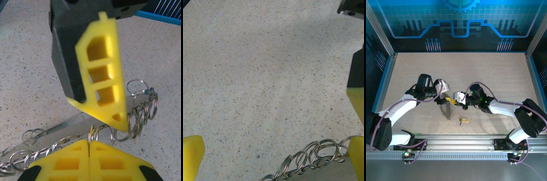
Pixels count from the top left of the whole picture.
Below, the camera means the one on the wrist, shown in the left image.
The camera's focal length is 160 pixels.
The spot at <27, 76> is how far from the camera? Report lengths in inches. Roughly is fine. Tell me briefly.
I'd estimate 11 inches.
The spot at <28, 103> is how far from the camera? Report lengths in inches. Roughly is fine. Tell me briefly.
I'd estimate 9 inches.
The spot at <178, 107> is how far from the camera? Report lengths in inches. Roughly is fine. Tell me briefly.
I'd estimate 12 inches.
